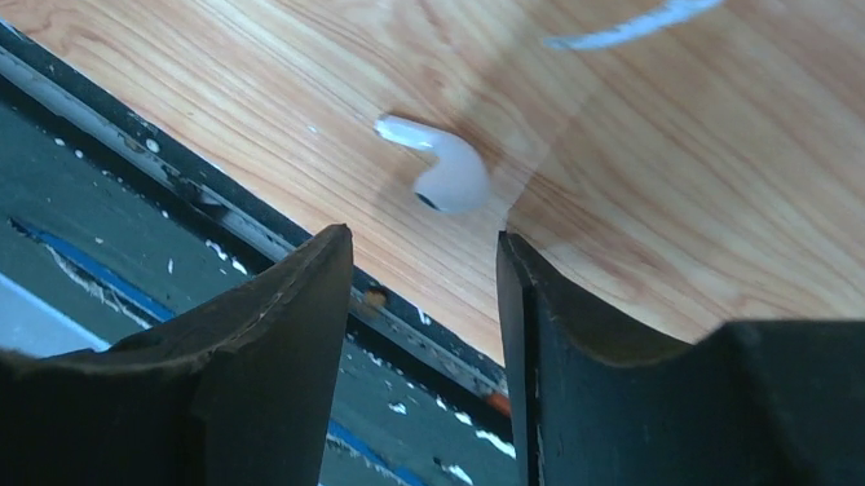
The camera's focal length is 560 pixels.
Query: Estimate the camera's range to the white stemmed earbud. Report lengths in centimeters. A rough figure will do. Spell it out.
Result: Fifteen centimetres
